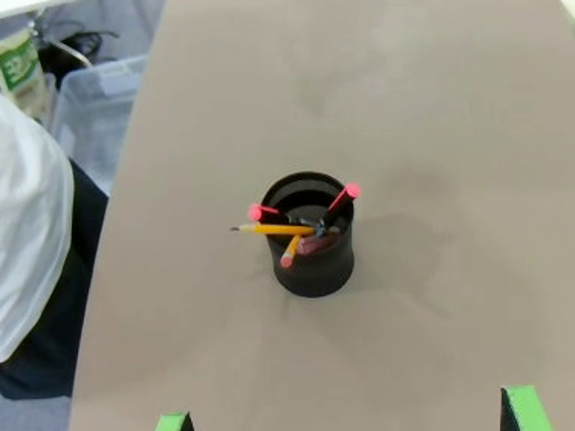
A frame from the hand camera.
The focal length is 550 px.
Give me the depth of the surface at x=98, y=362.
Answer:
I'd estimate 537 millimetres.
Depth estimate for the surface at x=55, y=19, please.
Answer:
Approximately 2343 millimetres.
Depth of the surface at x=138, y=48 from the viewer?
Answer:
Depth: 2152 millimetres.
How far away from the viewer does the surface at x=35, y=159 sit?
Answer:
The camera is 669 millimetres from the surface at x=35, y=159.
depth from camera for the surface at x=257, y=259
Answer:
Close to 577 millimetres.
